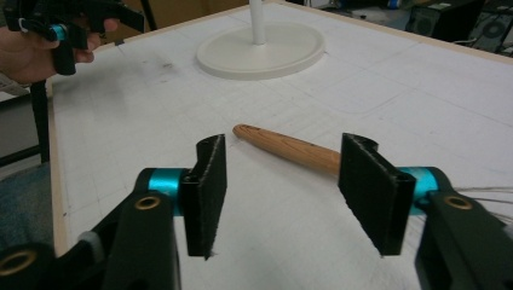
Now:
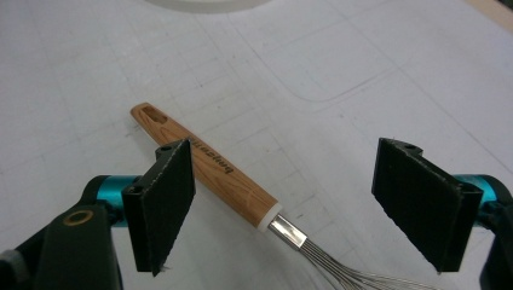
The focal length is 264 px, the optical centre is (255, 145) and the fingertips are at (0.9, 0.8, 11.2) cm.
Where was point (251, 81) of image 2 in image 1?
[308, 108]
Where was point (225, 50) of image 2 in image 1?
[285, 95]
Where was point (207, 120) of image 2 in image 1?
[284, 131]
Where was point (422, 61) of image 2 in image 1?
[430, 82]
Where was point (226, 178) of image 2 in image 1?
[313, 147]
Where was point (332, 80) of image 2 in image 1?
[366, 101]
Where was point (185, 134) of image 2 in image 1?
[275, 133]
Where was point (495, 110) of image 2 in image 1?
[499, 101]
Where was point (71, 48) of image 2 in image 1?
[182, 107]
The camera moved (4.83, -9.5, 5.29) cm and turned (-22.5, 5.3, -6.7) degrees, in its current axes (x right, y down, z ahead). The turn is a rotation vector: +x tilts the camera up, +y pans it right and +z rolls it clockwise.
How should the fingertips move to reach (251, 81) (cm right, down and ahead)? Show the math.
Match in image 1: (308, 108)
Lens distortion: small
Corrected for the turn = (308, 108) rotated by (22.5, -5.3, 6.7) degrees = (299, -2)
Shift in y = -2 - 81 = -83 px
Pixels from centre = -2 - 145 = -147 px
Depth = (focal length × move down - pixels from centre × move ahead) / shift = (264 × (-9.5) - (-147) × 5.29) / (-83) = (-2508 - (-777.63)) / (-83) = -1730.37 / (-83) = 20.8 cm
Right of the camera = (x - centre x) × depth / focal length = (251 - 255) × 20.8 / 264 = -0.3 cm
Down from the camera = (y - centre y) × depth / focal length = (81 - 145) × 20.8 / 264 = -5.0 cm
Offset = (right, down, depth) - fingertips = (-0.3, -5.0, 20.8) - (0.9, 0.8, 11.2) = (-1.2, -5.8, 9.6) cm
Is that point where the fingertips would close? no
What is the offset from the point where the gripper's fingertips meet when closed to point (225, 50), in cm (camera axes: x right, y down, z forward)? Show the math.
Match in image 1: (285, 95)
Lens distortion: small
Corrected for the turn = (285, 95) rotated by (22.5, -5.3, 6.7) degrees = (276, -23)
Shift in y = -23 - 50 = -73 px
Pixels from centre = -23 - 145 = -168 px
Depth = (focal length × move down - pixels from centre × move ahead) / shift = (264 × (-9.5) - (-168) × 5.29) / (-73) = (-2508 - (-888.72)) / (-73) = -1619.28 / (-73) = 22.2 cm
Right of the camera = (x - centre x) × depth / focal length = (225 - 255) × 22.2 / 264 = -2.5 cm
Down from the camera = (y - centre y) × depth / focal length = (50 - 145) × 22.2 / 264 = -8.0 cm
Offset = (right, down, depth) - fingertips = (-2.5, -8.0, 22.2) - (0.9, 0.8, 11.2) = (-3.4, -8.8, 11.0) cm
Is that point where the fingertips would close? no
